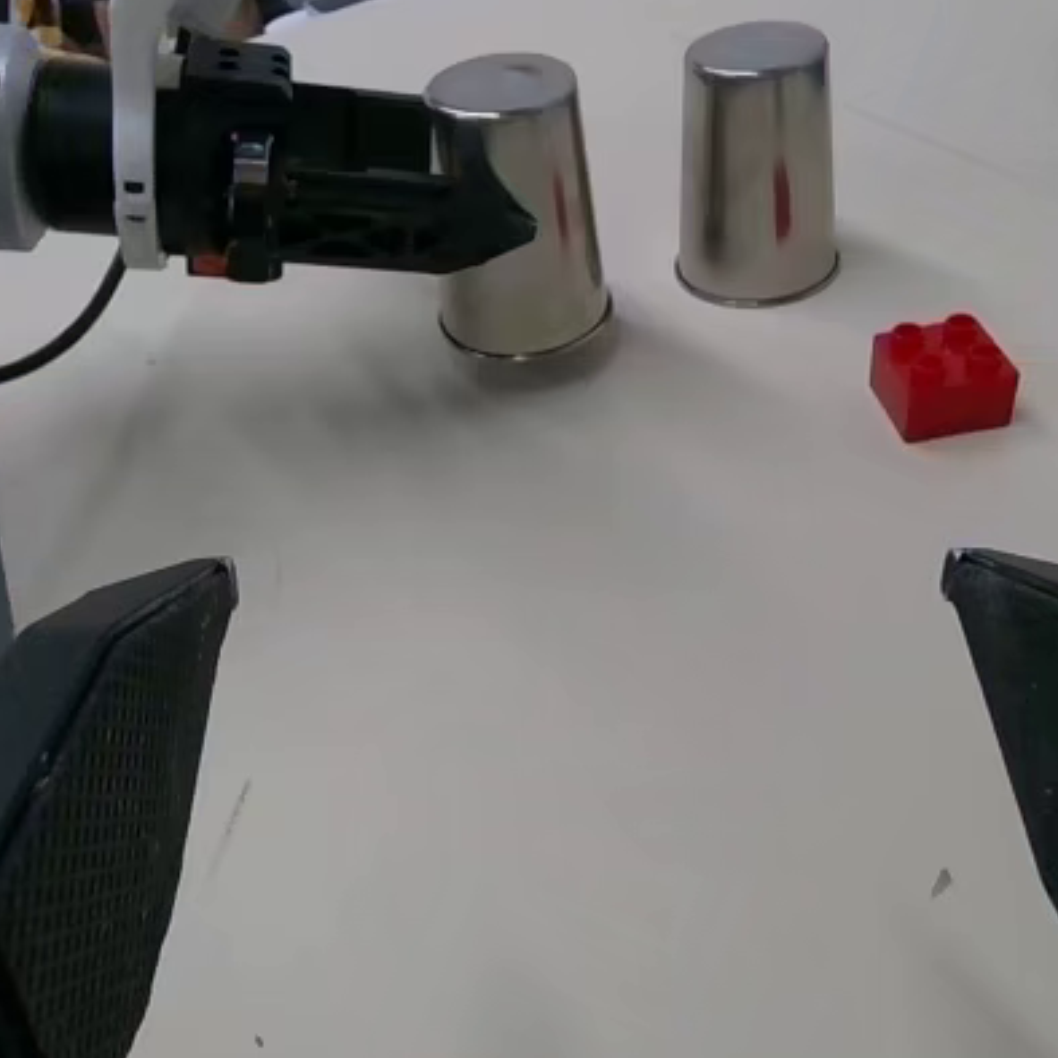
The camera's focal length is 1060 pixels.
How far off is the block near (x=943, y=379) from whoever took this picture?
28.8 centimeters from the camera.
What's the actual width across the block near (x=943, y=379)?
Best guess: 3.7 centimeters.
